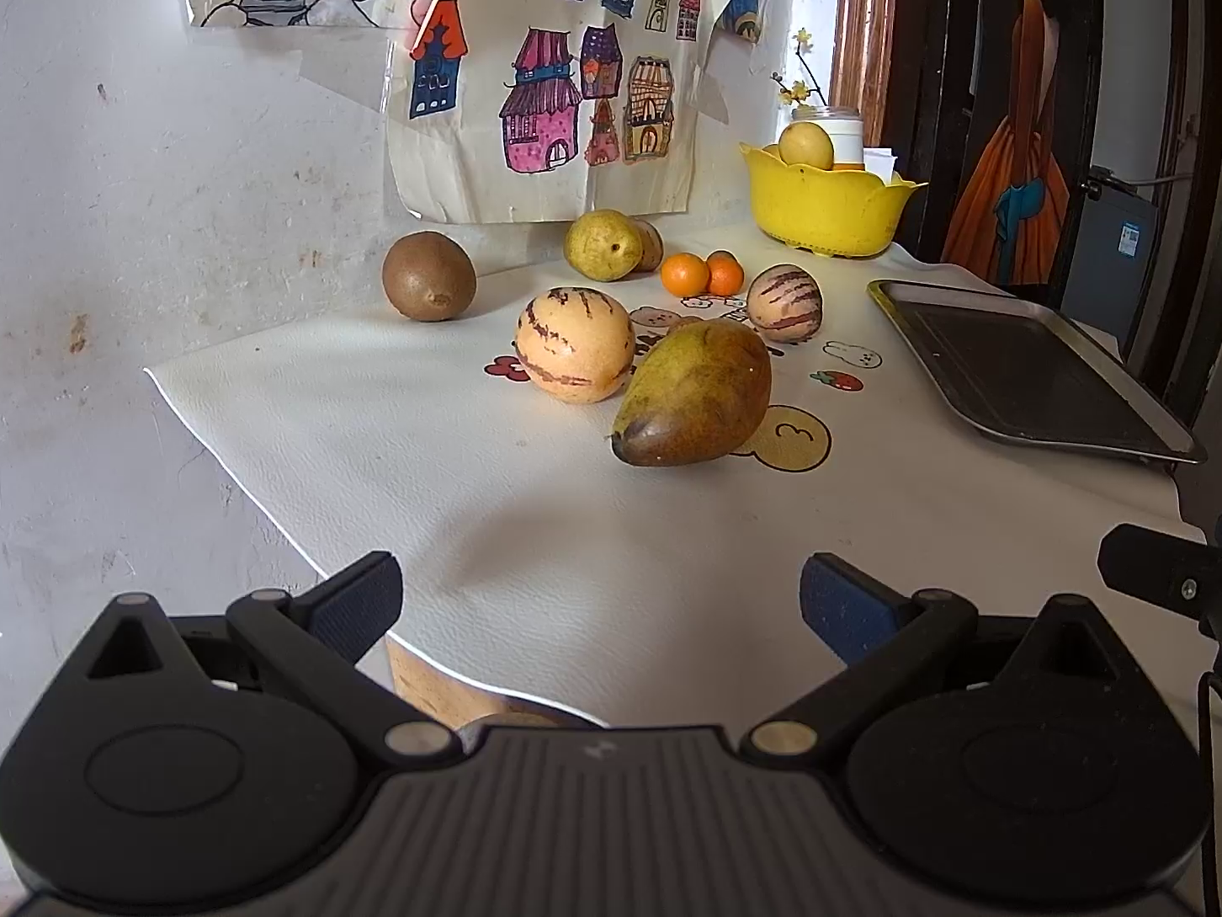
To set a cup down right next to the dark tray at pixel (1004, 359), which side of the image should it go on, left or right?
right
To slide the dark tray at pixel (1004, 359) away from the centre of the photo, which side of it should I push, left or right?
left
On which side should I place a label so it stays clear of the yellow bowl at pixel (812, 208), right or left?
left
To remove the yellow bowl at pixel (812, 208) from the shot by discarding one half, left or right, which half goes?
right
